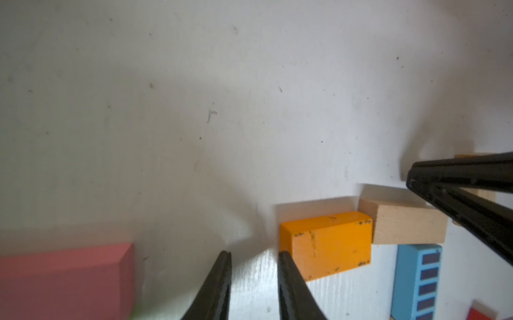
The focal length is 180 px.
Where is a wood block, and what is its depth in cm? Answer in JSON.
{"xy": [402, 224], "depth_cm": 12.2}
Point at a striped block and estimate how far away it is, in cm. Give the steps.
Pixel: (416, 279)
Opposite edges: (394, 279), (437, 284)
Apparent span = sqrt((437 - 394)^2 + (284 - 279)^2) = 43 px
Actual span: about 3.2 cm
Depth = focal length * actual span / apparent span = 180 * 3.2 / 43 = 13.4 cm
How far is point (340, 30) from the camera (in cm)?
11.0
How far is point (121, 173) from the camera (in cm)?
8.1
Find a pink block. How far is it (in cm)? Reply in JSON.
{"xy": [61, 279], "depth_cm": 6.5}
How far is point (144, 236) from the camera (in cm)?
8.5
